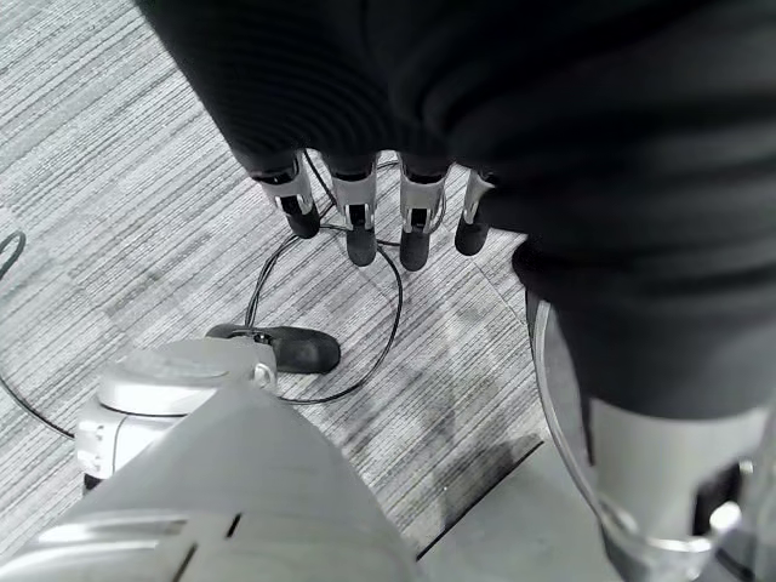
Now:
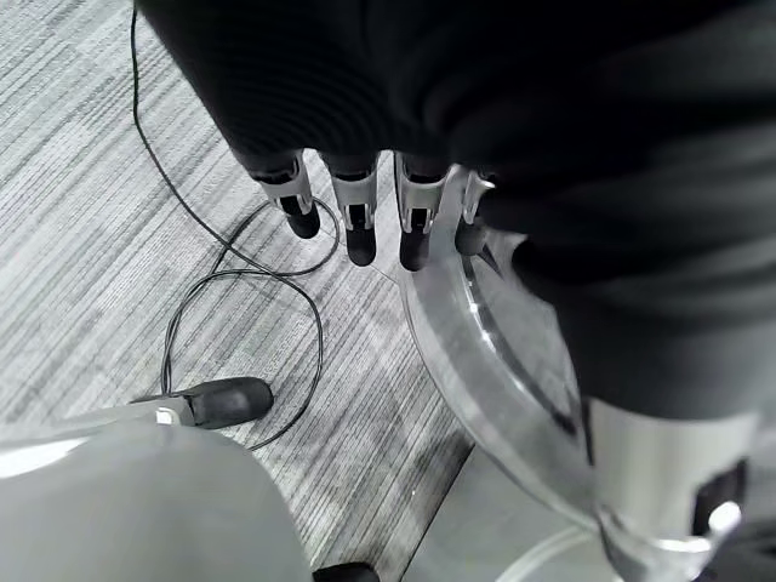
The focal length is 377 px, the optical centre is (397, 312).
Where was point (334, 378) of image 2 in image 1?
[400, 356]
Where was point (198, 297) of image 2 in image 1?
[296, 244]
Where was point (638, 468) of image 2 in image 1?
on the gripper
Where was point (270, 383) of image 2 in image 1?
[341, 344]
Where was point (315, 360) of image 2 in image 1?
[387, 334]
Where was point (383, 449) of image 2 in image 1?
[428, 438]
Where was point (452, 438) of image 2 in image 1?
[498, 449]
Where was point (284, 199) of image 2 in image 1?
on the gripper
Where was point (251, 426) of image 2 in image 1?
[314, 378]
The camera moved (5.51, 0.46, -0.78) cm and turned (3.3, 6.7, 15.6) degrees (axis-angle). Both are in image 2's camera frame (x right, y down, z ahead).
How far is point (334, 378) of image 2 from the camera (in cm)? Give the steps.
Match in image 1: (400, 356)
Lens distortion: small
With the camera's turn undone = (400, 356) rotated by (-3.3, -6.7, -15.6) degrees = (371, 382)
Disparity in x = 371 - 334 = 37 px
Pixels from centre = 371 - 397 = -26 px
Depth = (focal length · move right - pixels from centre · move ahead) / disparity = (377 · 5.51 - (-26) · (-0.78)) / 37 = (2077.27 - 20.28) / 37 = 2056.99 / 37 = 55.6 cm
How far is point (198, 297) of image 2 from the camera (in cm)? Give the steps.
Match in image 1: (296, 244)
Lens distortion: small
With the camera's turn undone = (296, 244) rotated by (-3.3, -6.7, -15.6) degrees = (236, 300)
Disparity in x = 236 - 198 = 38 px
Pixels from centre = 236 - 397 = -161 px
Depth = (focal length · move right - pixels from centre · move ahead) / disparity = (377 · 5.51 - (-161) · (-0.78)) / 38 = (2077.27 - 125.58) / 38 = 1951.69 / 38 = 51.4 cm
